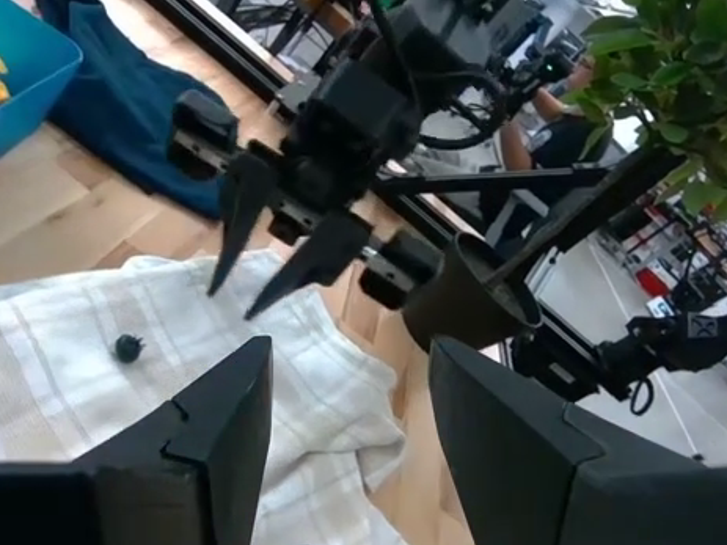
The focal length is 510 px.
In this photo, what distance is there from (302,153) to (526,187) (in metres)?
0.485

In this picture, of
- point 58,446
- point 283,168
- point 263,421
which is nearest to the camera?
point 263,421

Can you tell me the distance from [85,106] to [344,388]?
0.983 feet

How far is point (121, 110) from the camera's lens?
16.02 inches

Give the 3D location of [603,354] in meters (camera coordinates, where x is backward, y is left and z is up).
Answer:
(-0.863, -0.388, -0.133)

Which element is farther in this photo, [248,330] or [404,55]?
[248,330]

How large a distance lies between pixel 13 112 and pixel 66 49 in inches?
3.67

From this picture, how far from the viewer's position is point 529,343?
82.4 cm

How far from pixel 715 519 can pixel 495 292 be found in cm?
50.3

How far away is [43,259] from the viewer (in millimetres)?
294

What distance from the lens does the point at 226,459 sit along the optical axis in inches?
2.59

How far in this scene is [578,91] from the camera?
46.7 centimetres

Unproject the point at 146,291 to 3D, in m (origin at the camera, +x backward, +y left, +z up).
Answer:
(-0.298, 0.132, -0.011)

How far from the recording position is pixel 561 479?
0.064 metres

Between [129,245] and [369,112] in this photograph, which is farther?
[129,245]

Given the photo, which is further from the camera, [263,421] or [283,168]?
[283,168]

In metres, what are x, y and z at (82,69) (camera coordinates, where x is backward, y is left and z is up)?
(-0.396, 0.231, 0.167)

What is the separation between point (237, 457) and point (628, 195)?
1.789 ft

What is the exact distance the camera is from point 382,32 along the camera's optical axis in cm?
30.1

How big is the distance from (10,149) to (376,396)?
313mm

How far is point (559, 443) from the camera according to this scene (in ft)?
0.215

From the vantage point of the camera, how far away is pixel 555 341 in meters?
0.818

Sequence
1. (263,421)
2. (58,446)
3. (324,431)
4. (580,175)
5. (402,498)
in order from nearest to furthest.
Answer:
(263,421) < (58,446) < (324,431) < (402,498) < (580,175)
